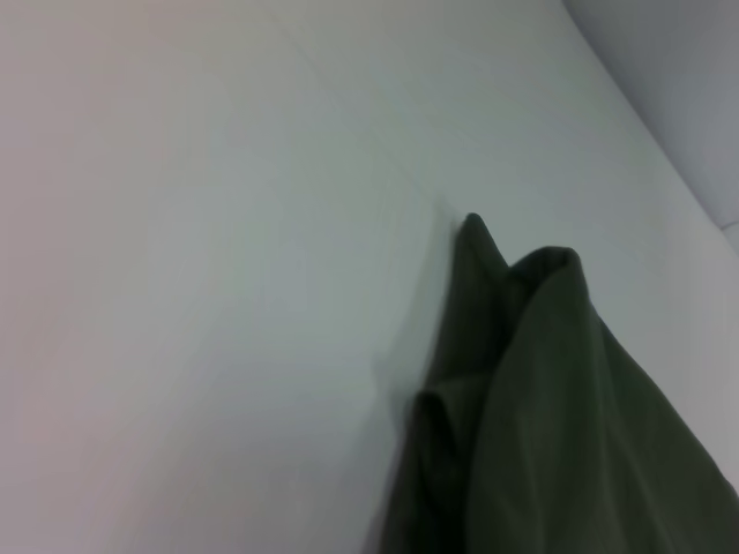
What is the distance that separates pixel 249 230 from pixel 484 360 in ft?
0.398

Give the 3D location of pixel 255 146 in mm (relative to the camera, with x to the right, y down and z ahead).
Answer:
(-38, -48, 250)

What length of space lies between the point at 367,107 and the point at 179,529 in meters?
0.223

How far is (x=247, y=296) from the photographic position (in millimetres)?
212

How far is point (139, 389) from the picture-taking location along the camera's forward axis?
0.169 metres

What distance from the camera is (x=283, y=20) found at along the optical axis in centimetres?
30.7

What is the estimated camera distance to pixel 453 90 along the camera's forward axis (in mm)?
427

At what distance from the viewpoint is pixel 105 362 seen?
0.544 feet

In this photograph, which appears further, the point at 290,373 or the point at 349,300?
the point at 349,300

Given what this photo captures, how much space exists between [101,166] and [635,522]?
0.281 m

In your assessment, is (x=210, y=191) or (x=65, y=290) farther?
(x=210, y=191)

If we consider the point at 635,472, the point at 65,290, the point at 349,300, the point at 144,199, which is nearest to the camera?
the point at 65,290

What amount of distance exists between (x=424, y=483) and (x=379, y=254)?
0.094 metres

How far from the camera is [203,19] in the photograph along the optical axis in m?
0.262

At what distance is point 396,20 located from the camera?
0.410m

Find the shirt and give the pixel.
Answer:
(554, 416)

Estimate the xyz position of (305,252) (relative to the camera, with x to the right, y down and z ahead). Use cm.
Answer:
(-2.0, -1.0, 24.4)

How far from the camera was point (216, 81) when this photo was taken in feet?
0.821
